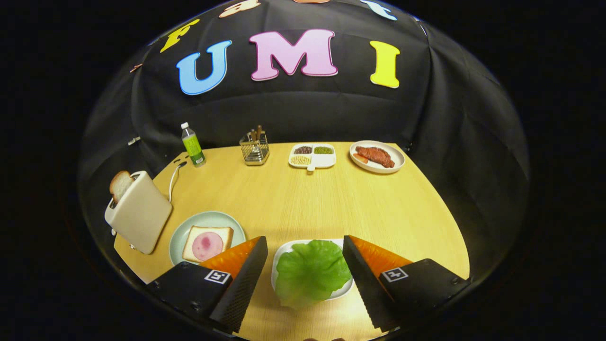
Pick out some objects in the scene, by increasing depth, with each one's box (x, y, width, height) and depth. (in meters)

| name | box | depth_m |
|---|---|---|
| green lettuce leaf | [276, 240, 76, 69] | 0.202 |
| bread slice | [182, 226, 51, 37] | 0.216 |
| ham slice | [192, 232, 31, 29] | 0.228 |
| white bowl | [271, 238, 83, 62] | 0.260 |
| green plastic bottle | [181, 122, 25, 45] | 0.467 |
| cooked meat | [356, 146, 38, 22] | 0.481 |
| white divided tray | [288, 144, 49, 27] | 0.496 |
| white bowl | [349, 140, 56, 34] | 0.498 |
| metal wire basket | [239, 133, 30, 32] | 0.507 |

